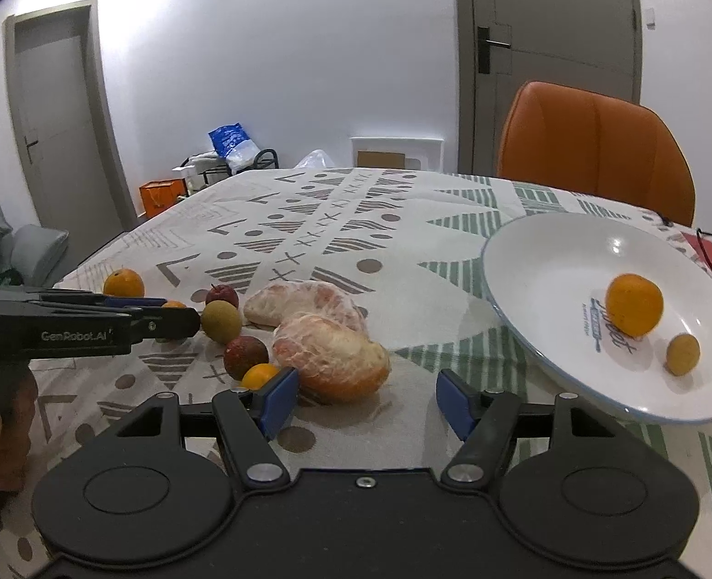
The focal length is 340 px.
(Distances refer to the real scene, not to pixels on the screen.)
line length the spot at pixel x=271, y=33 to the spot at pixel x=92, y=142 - 163.1 centimeters
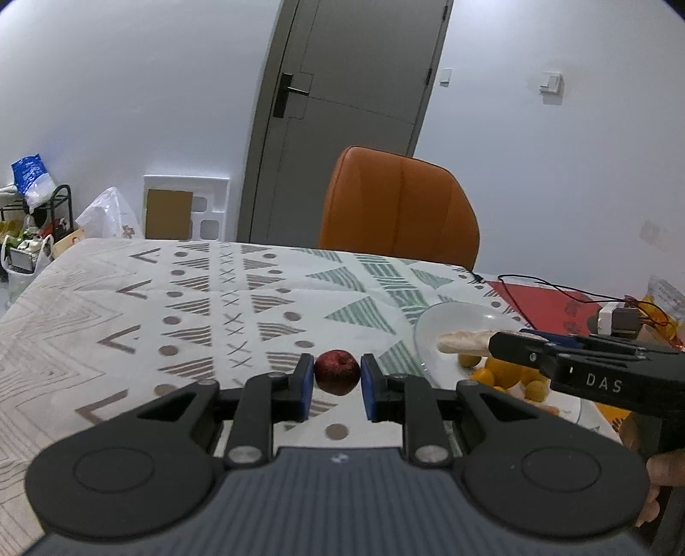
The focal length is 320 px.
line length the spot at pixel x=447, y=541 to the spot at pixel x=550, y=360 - 14.9 centimeters
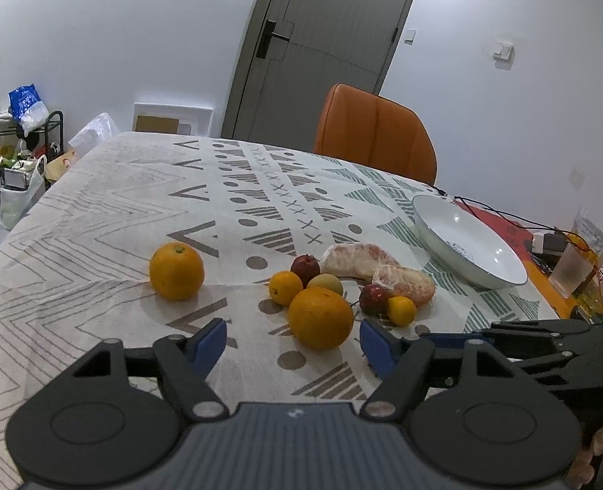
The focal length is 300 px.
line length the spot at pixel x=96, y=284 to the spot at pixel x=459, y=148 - 136.5 centimeters
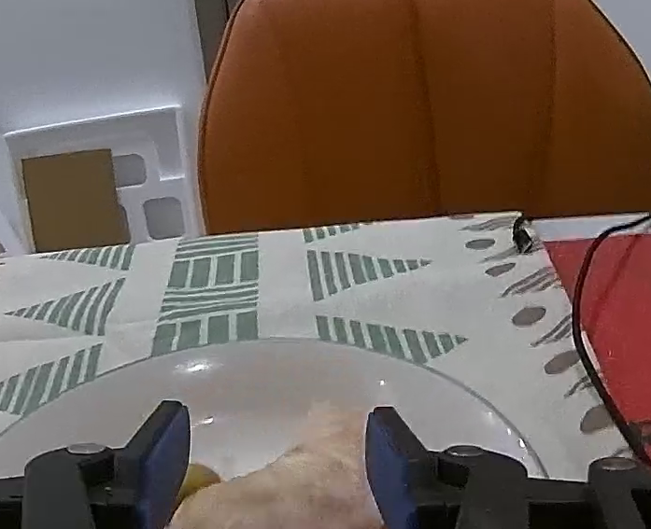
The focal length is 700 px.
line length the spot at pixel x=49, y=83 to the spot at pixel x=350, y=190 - 120.5 centimeters
